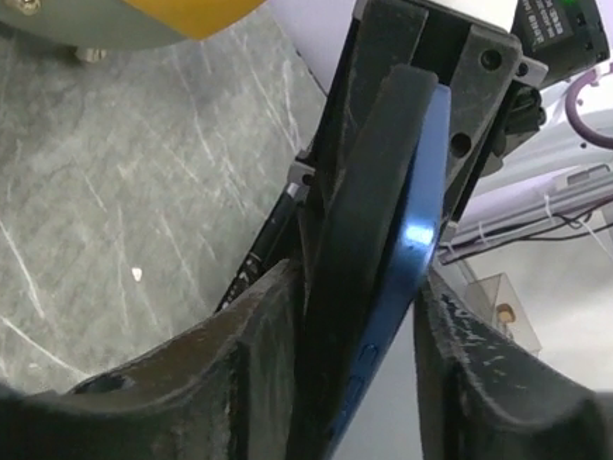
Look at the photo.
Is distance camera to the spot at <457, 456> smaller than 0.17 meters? Yes.
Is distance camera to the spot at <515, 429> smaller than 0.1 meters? Yes.
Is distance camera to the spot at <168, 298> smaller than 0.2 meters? No.
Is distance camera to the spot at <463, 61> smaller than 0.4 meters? Yes.
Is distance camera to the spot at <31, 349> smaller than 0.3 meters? No.
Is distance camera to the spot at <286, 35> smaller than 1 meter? Yes.
